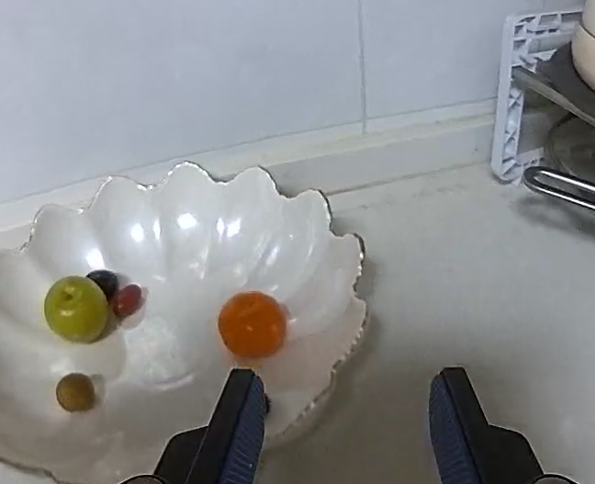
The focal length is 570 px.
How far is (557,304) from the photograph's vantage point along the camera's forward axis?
1.278 ft

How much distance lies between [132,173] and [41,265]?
0.12 metres

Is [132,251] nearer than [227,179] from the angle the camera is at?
Yes

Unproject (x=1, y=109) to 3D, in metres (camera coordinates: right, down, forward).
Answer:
(-0.249, -0.107, 0.417)

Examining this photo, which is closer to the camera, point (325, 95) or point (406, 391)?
point (406, 391)

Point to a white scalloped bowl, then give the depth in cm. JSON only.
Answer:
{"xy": [174, 225], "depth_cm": 45.3}

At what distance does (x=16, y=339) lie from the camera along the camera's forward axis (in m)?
0.38

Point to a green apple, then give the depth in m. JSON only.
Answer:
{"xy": [76, 309], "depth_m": 0.375}

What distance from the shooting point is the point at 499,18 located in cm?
47.3

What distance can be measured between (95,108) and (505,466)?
0.44 m

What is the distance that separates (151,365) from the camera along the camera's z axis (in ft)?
1.24

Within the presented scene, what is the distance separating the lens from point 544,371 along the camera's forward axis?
34.4 centimetres

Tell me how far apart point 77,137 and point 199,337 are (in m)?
0.20

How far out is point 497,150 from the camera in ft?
1.58

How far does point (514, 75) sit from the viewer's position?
1.399 ft

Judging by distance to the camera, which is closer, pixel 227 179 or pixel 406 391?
pixel 406 391

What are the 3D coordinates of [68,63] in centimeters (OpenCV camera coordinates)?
(-18.5, -14.0, 41.1)

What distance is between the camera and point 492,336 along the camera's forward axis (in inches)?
14.76

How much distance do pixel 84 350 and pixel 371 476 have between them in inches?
8.77
